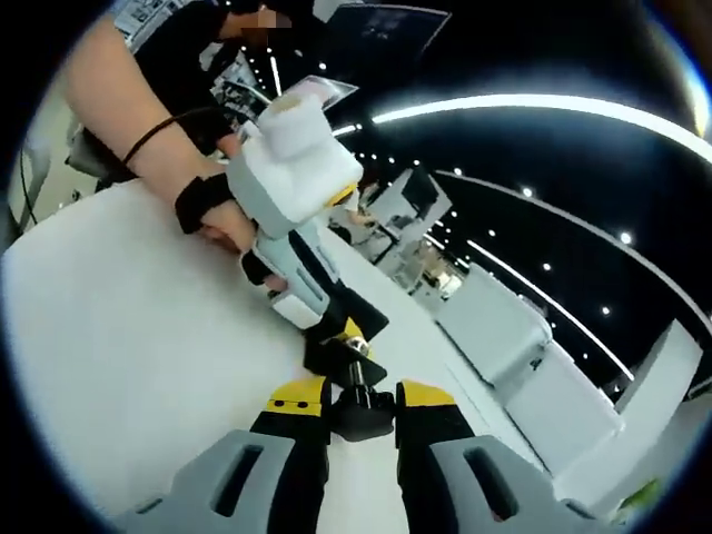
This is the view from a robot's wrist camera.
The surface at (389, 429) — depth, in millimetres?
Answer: About 97 mm.
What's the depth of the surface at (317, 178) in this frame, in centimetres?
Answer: About 12.5 cm.
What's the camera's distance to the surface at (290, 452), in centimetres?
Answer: About 5.0 cm.
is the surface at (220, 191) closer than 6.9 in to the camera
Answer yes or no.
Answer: Yes.
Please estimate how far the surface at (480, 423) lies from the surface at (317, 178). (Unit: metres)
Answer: About 0.432 m.
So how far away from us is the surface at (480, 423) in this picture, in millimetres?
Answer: About 307 mm.
